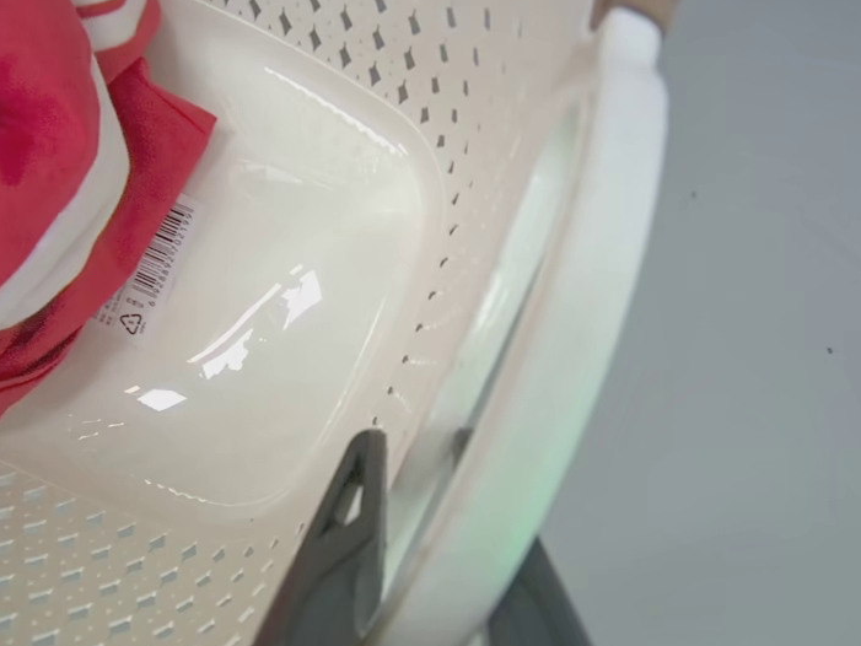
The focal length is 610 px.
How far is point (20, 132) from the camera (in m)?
0.19
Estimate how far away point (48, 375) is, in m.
0.24
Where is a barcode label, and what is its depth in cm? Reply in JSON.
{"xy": [130, 306], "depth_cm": 24.8}
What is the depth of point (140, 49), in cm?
23.1
